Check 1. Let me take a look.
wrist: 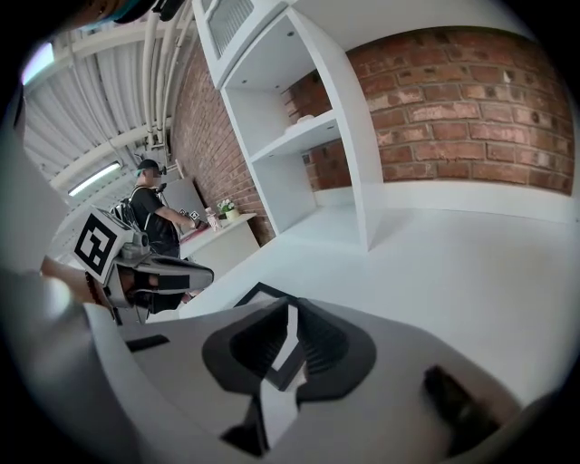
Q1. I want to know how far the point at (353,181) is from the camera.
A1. about 20.5 centimeters

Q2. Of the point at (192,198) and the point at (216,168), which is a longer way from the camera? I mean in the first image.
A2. the point at (192,198)

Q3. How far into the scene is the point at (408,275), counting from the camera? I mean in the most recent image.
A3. about 17.3 centimeters

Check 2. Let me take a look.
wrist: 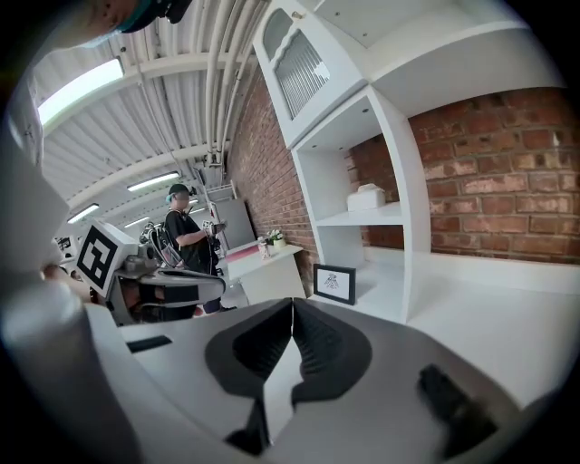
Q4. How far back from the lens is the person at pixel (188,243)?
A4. about 102.3 centimeters

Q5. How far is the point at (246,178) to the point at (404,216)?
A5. about 214.4 centimeters

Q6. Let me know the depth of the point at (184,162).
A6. about 244.6 centimeters

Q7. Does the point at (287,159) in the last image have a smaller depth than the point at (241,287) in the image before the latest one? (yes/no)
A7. no

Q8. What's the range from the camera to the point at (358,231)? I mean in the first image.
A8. about 30.7 centimeters

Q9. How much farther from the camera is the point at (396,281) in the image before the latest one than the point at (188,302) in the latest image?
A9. 5.1 centimeters

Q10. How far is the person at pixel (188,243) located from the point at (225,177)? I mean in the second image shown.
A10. about 297.7 centimeters

